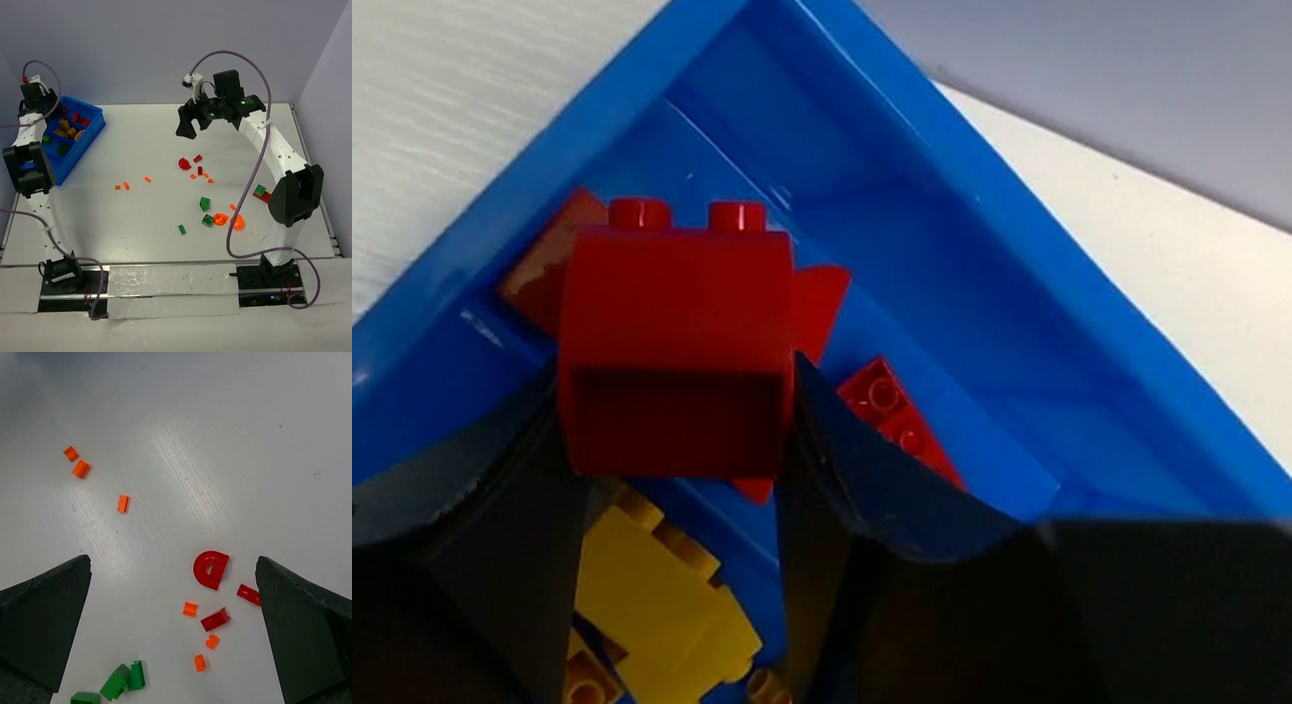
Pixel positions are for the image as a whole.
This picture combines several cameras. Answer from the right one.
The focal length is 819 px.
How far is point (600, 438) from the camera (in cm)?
12.1
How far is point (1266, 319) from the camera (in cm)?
30.3
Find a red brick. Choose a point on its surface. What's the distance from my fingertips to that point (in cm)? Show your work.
Where the fingertips would meet: pixel (683, 362), depth ≈ 14.9 cm
Red brick: pixel (674, 344), depth ≈ 11.6 cm
Ahead = object depth - fingertip depth = 11.6 - 14.9 = -3.3 cm
Right of the fingertips ≈ 0.0 cm
Down from the fingertips ≈ -0.6 cm
Total distance = √(ahead² + right² + down²) = √((-3.3)² + 0.0² + (-0.6)²) = 3.4 cm
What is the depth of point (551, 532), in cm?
10.4
